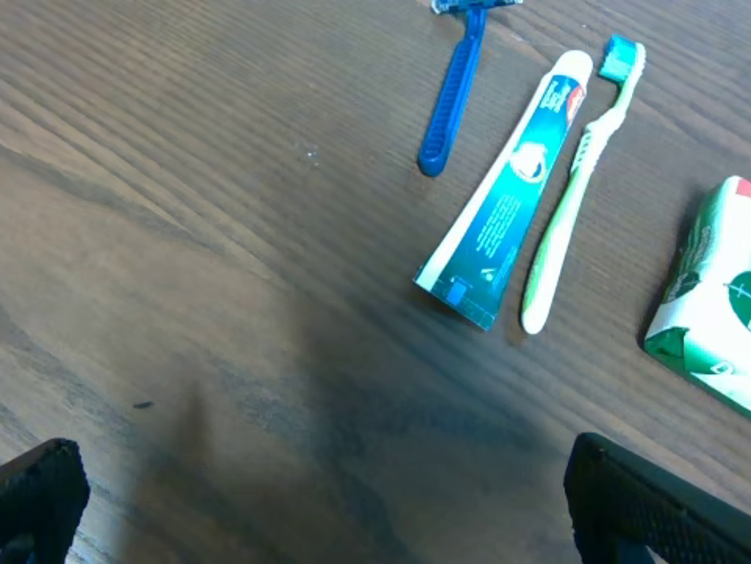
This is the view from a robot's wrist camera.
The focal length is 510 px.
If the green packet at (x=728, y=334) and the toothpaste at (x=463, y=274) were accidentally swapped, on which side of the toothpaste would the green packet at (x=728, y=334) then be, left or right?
left

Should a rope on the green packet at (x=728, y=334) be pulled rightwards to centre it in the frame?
no

